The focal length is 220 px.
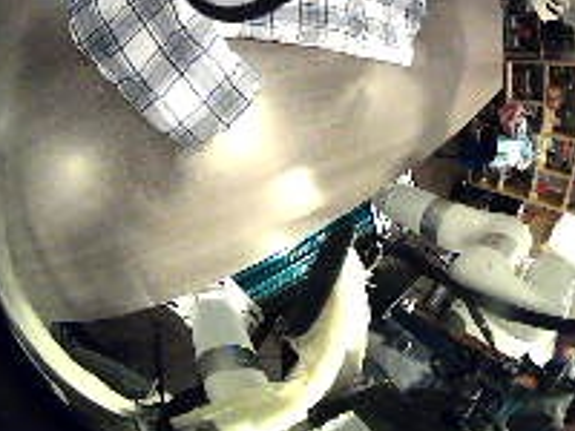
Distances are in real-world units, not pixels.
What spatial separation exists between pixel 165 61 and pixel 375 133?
11.37 inches

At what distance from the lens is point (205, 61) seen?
0.530ft

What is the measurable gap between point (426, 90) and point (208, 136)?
1.218 feet

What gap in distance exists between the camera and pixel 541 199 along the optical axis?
1.25 m

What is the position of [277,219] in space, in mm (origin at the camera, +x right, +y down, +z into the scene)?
(-14, 6, 308)

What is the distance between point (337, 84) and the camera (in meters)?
0.24

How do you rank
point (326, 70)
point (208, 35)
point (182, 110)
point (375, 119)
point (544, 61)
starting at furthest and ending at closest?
point (544, 61)
point (375, 119)
point (326, 70)
point (182, 110)
point (208, 35)

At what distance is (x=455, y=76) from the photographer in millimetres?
301

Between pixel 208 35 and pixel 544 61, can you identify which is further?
pixel 544 61

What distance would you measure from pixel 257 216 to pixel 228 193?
4.9cm

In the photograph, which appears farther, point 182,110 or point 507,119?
point 507,119

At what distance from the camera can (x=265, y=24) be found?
0.17 metres

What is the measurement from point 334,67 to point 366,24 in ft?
0.25

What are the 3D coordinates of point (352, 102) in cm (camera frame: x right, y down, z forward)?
(8.4, -15.3, 26.0)

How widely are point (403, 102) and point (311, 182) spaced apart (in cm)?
20.8

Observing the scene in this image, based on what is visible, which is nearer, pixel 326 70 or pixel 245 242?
pixel 326 70

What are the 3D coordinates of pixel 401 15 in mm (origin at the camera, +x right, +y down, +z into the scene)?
(154, -291, 197)

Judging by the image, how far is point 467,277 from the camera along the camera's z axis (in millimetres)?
255

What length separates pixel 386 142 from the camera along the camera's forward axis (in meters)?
0.31

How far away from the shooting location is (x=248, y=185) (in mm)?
271

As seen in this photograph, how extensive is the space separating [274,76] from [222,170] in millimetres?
123

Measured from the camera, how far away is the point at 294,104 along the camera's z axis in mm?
239

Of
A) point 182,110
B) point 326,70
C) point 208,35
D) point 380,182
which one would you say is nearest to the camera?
point 208,35
